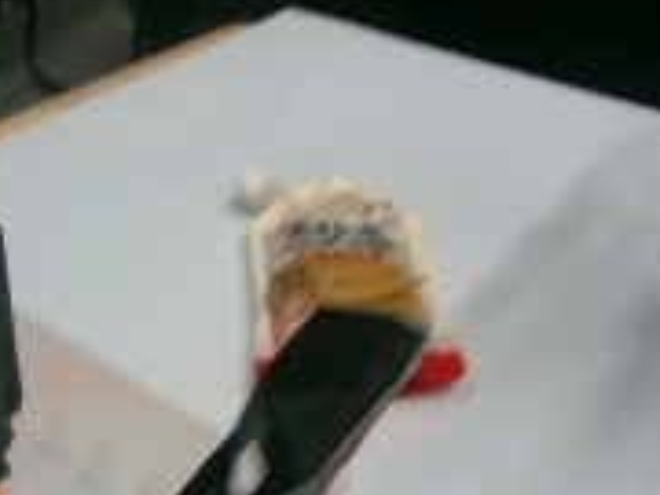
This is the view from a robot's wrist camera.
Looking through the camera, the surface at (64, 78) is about 2060 millimeters away.
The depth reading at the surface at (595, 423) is 341 millimeters.
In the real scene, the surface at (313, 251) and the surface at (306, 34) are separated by 351 millimeters, point to point.
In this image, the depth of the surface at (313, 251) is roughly 402 millimeters.
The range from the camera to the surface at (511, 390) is 354 millimeters.
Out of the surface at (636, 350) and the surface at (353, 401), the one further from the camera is the surface at (636, 350).
